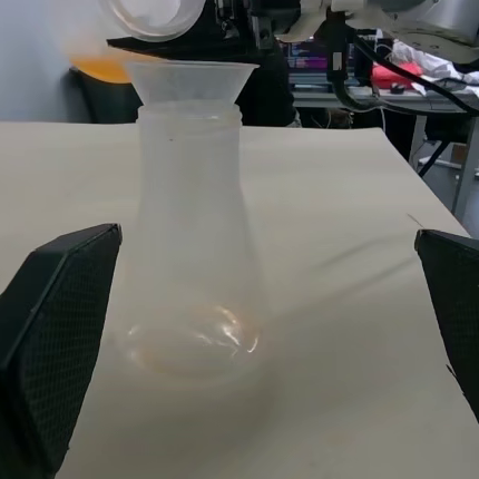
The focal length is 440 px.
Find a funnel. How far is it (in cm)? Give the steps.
Location: (163, 81)
Opposite edges: (133, 82), (245, 82)
Apparent span = 245 - 133 = 112 px
Actual span ~ 4.8 cm
Distance = focal length * actual span / apparent span = 440 * 4.8 / 112 = 18.9 cm
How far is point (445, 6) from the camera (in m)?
0.261
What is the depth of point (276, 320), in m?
0.266
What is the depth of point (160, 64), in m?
0.173
